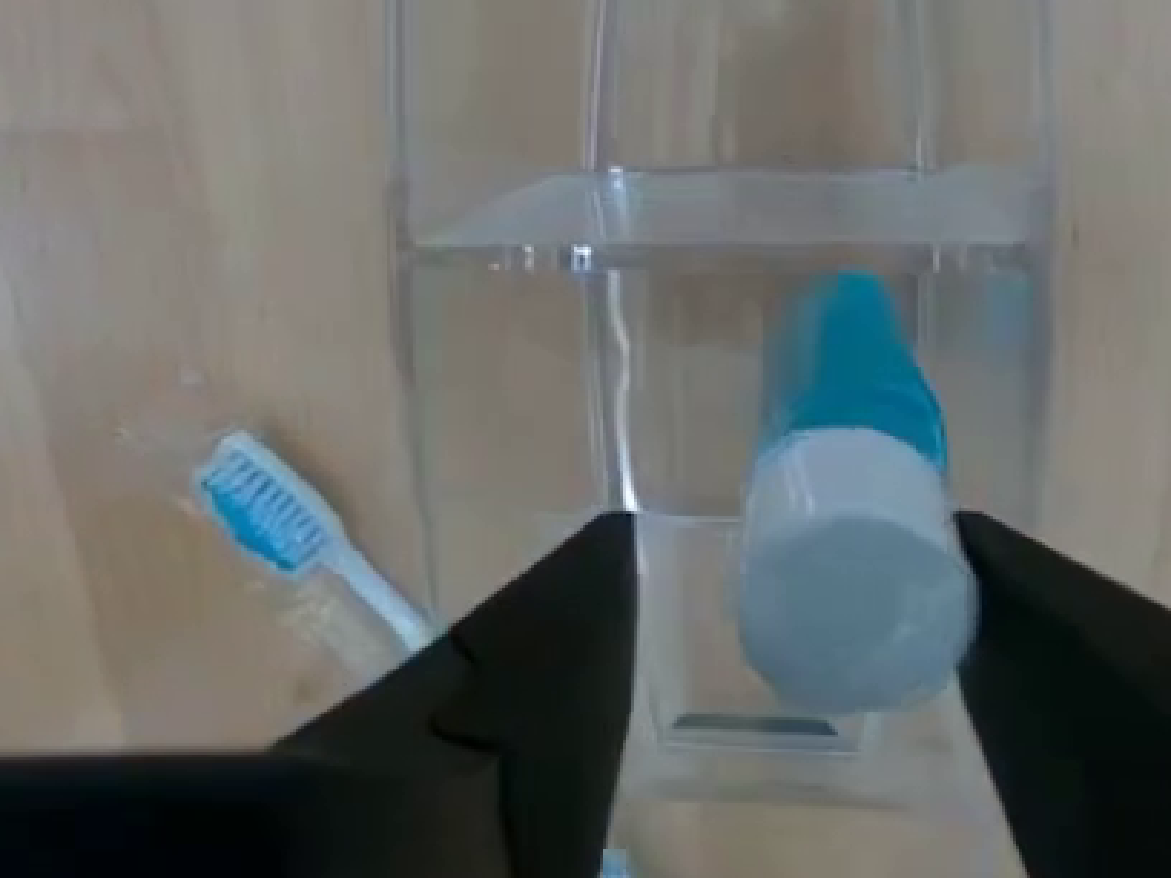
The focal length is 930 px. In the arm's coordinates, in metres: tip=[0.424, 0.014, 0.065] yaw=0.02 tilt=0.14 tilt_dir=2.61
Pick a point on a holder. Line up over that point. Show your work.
Holder: at (718, 348)
Where the gripper would land: (804, 553)
Gap right in the picture: about -0.019 m
Gap up in the picture: about 0.006 m
Picture right, in the arm's axes = (cos(yaw), sin(yaw)) = (cos(0.02), sin(0.02)) = (1.000, 0.020)
Picture up, in the arm's axes = (-sin(yaw), cos(yaw)) = (-0.020, 1.000)
Move = gap right * picture right + gap up * picture up = -0.019 * (1.000, 0.020) + 0.006 * (-0.020, 1.000) = (-0.019, 0.006) m
Goal = tip + move = (0.424, 0.014) + (-0.019, 0.006) = (0.405, 0.020) m
Length of the move = sqrt((-0.019)^2 + 0.006^2) = 0.01992 m
Lined up already (within 0.02 m)? 0.01992 < 0.02, so yes
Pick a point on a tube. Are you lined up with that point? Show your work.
Tube: at (853, 500)
Where the gripper would land: (804, 553)
Gap right in the picture: about 0.004 m
Gap up in the picture: about 0.015 m
Picture right, in the arm's axes = (cos(yaw), sin(yaw)) = (cos(0.02), sin(0.02)) = (1.000, 0.020)
Picture up, in the arm's axes = (-sin(yaw), cos(yaw)) = (-0.020, 1.000)
Move = gap right * picture right + gap up * picture up = 0.004 * (1.000, 0.020) + 0.015 * (-0.020, 1.000) = (0.004, 0.015) m
Goal = tip + move = (0.424, 0.014) + (0.004, 0.015) = (0.428, 0.029) m
Length of the move = sqrt(0.004^2 + 0.015^2) = 0.016 m
Lined up (within 0.02 m)? 0.016 < 0.02, so yes
